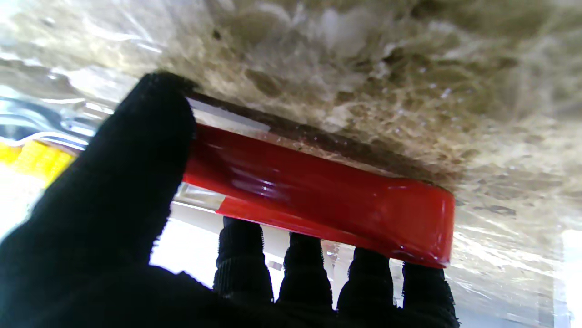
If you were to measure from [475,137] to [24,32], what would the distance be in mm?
157

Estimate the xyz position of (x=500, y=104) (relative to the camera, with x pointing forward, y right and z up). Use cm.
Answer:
(5.5, 4.6, 1.4)

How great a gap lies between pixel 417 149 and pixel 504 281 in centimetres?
19.3

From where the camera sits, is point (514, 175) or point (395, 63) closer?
point (395, 63)

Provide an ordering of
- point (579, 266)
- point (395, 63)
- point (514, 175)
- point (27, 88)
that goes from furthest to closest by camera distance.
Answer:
point (27, 88) > point (579, 266) > point (514, 175) > point (395, 63)

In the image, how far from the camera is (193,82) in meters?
0.085

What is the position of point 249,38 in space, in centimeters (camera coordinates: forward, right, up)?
(6.1, -1.1, 3.2)

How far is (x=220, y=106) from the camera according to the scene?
0.307 ft

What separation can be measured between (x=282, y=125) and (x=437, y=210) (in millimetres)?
62

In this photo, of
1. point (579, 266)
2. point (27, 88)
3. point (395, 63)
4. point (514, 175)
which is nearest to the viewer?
point (395, 63)

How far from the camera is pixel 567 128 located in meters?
0.055

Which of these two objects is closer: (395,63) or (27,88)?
(395,63)

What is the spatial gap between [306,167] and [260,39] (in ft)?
0.138

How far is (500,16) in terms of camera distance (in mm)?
41

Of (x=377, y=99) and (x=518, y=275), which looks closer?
(x=377, y=99)

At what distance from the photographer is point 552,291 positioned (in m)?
0.174

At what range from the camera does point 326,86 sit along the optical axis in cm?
6.7

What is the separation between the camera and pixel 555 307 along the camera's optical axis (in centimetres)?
21.1

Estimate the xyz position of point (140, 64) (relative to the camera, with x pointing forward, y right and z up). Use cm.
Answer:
(8.5, -5.3, 3.6)

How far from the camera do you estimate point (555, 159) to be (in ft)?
0.212

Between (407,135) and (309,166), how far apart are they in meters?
0.032

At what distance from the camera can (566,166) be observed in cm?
6.6

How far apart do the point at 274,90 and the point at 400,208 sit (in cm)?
5.7
